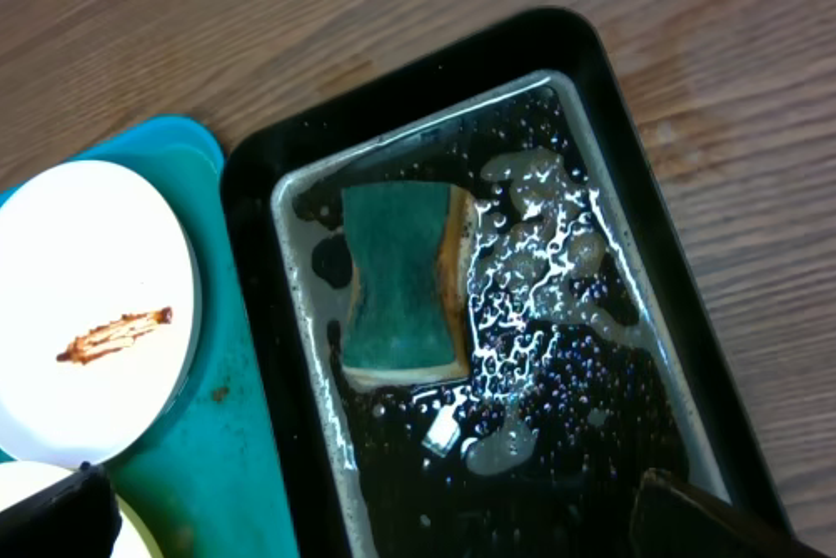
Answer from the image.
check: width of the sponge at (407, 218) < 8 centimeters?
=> yes
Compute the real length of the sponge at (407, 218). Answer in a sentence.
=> It's about 9.2 centimeters long.
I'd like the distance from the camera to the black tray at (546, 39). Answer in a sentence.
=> Its depth is about 24.0 centimeters.
